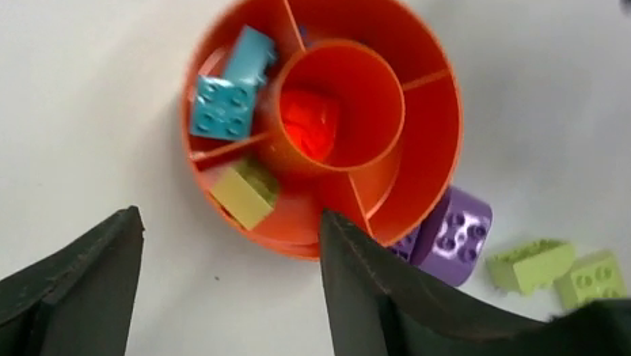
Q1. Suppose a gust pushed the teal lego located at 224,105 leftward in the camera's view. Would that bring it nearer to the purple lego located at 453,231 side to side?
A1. No.

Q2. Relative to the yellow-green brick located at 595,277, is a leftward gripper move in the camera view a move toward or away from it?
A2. Away from.

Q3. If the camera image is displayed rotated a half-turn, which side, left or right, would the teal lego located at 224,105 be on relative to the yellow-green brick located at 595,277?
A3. Right.

